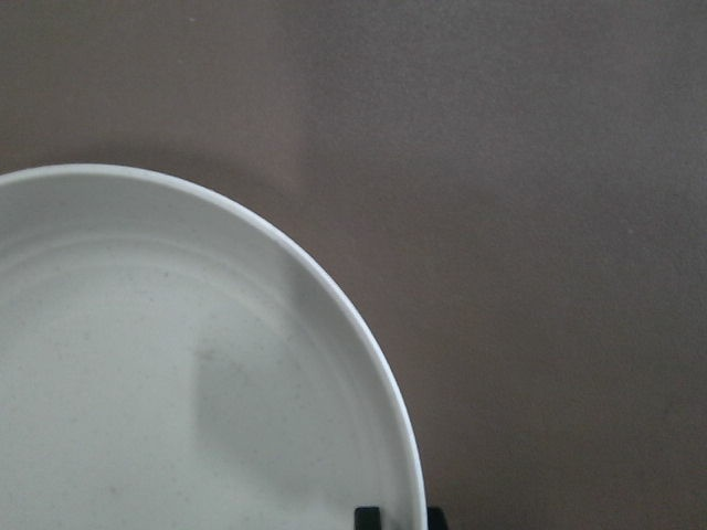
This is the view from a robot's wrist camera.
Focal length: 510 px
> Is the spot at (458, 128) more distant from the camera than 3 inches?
yes
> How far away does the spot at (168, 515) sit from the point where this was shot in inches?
6.3
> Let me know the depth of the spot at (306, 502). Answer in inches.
6.2
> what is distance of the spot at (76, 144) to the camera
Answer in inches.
6.8
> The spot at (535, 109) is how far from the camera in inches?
6.2
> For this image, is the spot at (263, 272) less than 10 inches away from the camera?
yes
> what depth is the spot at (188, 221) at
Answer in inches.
5.9
